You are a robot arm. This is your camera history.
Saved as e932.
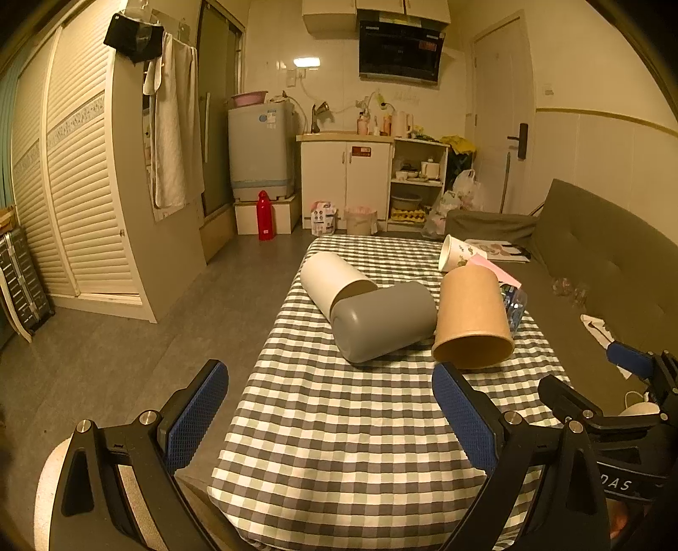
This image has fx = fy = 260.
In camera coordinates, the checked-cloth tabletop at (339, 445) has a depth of 191mm.
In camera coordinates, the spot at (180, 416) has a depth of 68mm.
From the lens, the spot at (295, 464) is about 175mm away.
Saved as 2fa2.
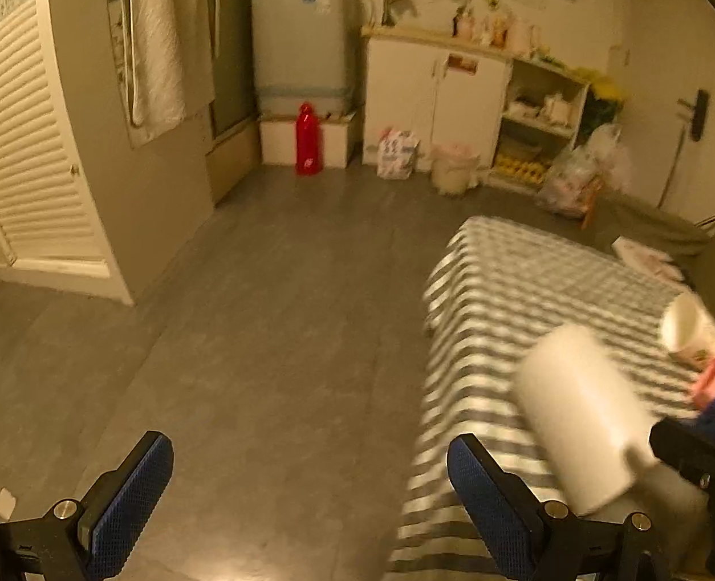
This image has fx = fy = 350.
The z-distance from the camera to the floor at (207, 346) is 851mm.
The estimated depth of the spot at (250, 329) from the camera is 917mm.
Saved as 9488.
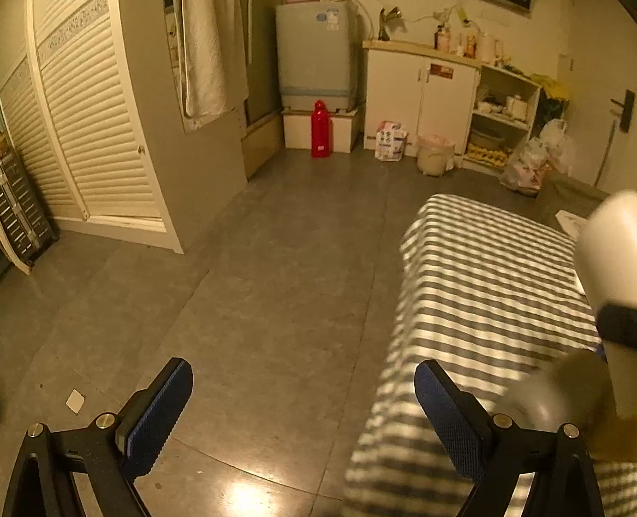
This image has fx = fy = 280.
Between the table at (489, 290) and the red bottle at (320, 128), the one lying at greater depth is the red bottle.
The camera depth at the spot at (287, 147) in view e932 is 1792mm.
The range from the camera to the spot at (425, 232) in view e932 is 2025mm.
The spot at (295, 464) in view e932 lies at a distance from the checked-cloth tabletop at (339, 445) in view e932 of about 41mm.
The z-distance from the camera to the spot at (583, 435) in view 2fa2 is 147mm.
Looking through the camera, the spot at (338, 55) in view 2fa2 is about 1444mm away.
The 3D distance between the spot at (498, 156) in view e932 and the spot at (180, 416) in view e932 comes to 2212mm.
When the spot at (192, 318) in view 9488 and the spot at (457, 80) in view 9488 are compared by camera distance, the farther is the spot at (457, 80) in view 9488.
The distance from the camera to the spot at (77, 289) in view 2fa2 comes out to 958mm.
